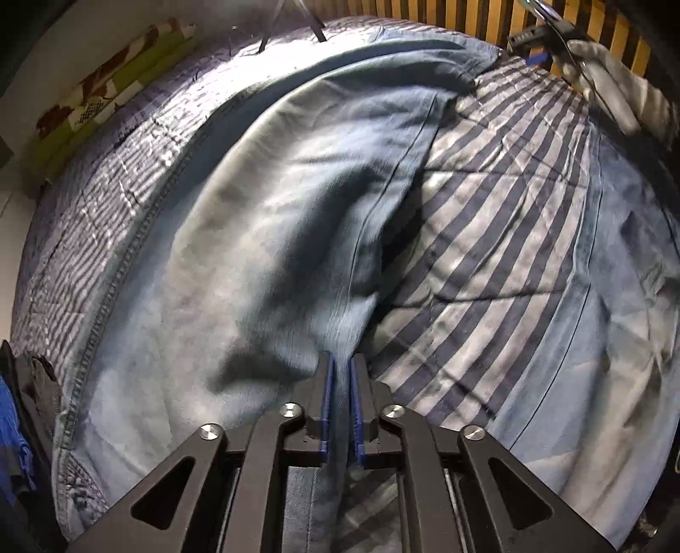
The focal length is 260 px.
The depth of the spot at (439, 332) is 6.7 in.
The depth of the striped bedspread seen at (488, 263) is 7.0 in.
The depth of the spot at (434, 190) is 8.2 in.
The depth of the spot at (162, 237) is 8.0 in.
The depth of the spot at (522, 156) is 8.3 in.
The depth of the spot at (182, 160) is 8.6 in.
